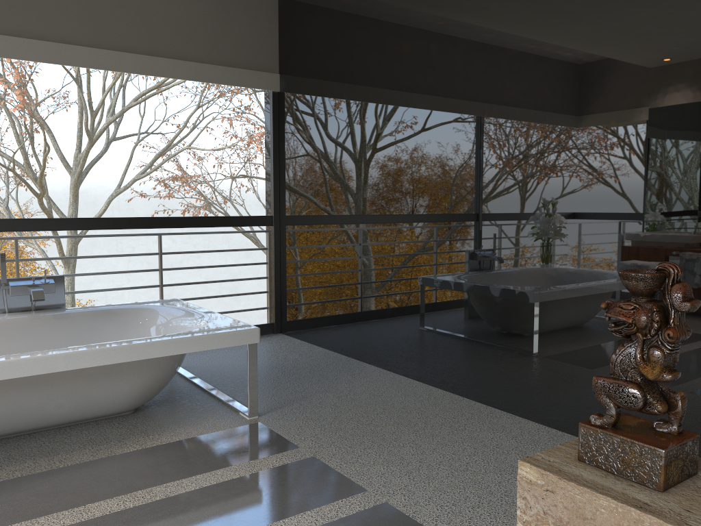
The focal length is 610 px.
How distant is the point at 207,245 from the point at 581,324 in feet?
15.8

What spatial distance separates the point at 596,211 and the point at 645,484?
2115mm

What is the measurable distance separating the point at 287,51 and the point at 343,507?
4015 millimetres

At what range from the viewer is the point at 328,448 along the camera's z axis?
9.65ft

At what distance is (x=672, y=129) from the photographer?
262 centimetres

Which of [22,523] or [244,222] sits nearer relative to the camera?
[22,523]

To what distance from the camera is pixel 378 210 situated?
431cm

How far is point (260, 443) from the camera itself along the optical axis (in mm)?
3002

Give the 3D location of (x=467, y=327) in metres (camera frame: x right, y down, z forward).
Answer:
(0.71, 0.43, 3.67)

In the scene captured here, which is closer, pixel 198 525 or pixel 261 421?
pixel 198 525

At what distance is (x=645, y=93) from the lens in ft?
8.89

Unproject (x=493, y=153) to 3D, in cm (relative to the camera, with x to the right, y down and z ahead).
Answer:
(81, -58, 344)

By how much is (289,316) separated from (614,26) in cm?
355

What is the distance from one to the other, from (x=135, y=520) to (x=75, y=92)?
203 inches

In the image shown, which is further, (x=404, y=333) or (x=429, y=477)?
(x=404, y=333)

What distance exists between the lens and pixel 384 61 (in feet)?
13.7

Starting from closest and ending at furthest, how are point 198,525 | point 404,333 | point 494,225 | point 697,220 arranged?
point 198,525 → point 697,220 → point 494,225 → point 404,333

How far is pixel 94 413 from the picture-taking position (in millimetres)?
3225

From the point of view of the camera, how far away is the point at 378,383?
402 cm

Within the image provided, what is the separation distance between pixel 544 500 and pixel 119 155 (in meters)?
6.14

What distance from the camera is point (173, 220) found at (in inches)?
195

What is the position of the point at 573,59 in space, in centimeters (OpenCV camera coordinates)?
(110, -97, 299)

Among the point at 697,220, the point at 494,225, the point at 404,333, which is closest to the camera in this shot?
the point at 697,220
